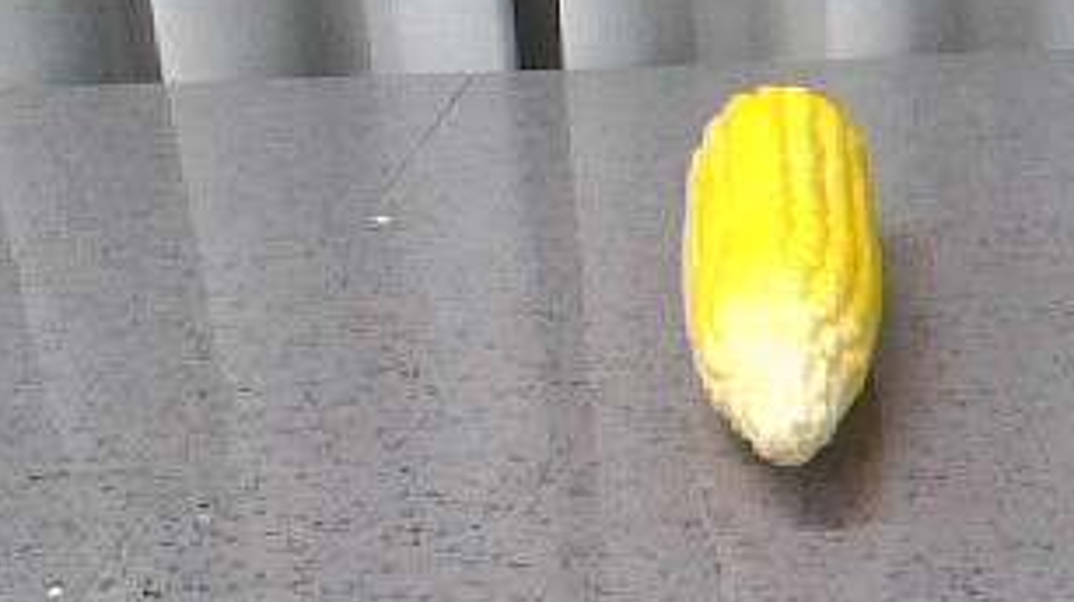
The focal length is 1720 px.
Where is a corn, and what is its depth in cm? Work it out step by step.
Location: (785, 267)
Edges: (683, 276), (883, 276)
Size in the image = 883 - 683 = 200 px
Physical size ≈ 4.5 cm
Distance from the camera = focal length * physical size / size in the image = 1720 * 4.5 / 200 = 38.7 cm
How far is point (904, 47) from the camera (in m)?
0.721
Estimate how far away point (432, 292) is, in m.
0.488
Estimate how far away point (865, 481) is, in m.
0.363
